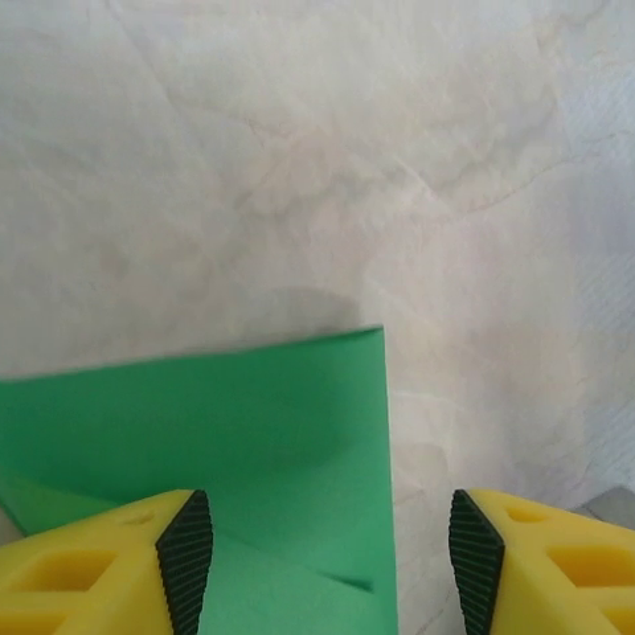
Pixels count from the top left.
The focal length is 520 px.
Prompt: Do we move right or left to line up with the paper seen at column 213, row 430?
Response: left

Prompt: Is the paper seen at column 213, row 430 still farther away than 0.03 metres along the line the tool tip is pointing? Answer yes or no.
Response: No

